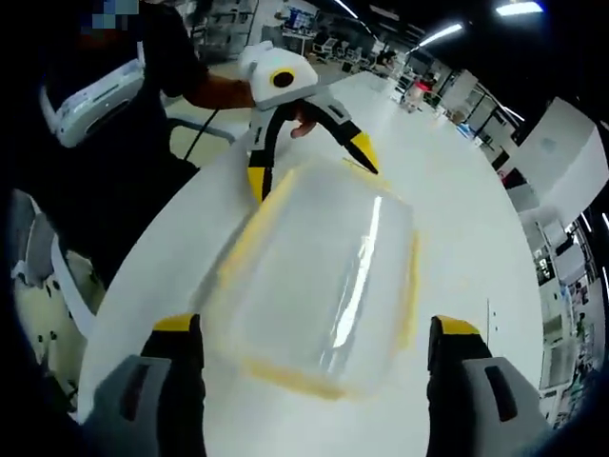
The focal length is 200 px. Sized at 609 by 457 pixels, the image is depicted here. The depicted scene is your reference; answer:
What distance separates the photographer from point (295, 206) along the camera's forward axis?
26.1cm

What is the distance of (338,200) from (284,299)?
16.3 centimetres

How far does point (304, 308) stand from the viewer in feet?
0.641

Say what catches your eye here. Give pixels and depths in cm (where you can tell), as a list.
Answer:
- clear plastic storage box (319, 286)
- white tabletop (447, 190): 43.9 cm

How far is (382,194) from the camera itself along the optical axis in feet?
1.078

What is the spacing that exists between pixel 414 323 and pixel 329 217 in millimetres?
182

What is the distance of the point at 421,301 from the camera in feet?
0.783

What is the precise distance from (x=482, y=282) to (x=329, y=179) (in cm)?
38.2

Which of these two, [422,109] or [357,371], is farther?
[422,109]

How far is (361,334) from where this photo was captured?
0.195 meters

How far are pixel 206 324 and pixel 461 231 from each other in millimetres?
483

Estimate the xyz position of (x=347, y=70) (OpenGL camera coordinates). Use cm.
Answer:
(85.5, 424.6, -399.4)

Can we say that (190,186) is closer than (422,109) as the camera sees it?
Yes

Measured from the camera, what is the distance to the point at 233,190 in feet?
0.808

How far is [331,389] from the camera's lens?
15.5 cm

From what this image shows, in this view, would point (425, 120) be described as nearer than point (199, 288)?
No

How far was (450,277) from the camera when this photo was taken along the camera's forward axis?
0.279 meters

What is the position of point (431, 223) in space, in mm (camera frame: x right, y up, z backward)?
(220, 16, -336)
